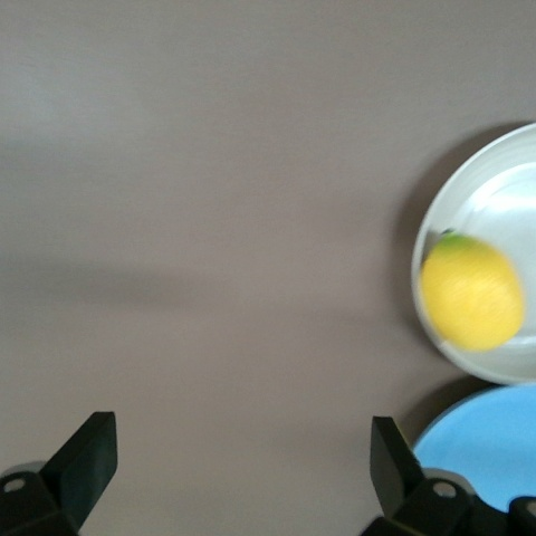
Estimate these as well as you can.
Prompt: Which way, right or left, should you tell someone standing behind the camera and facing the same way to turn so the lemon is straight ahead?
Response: right

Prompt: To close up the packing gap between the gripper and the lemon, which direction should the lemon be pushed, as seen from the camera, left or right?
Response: left

